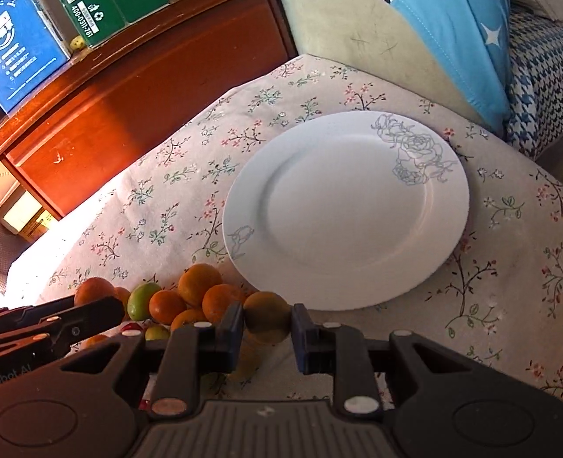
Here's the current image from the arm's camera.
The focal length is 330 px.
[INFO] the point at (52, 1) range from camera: 344 millimeters
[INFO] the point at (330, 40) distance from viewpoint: 380 millimeters
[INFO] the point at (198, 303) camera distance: 233 millimeters
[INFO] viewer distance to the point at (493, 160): 236 millimeters
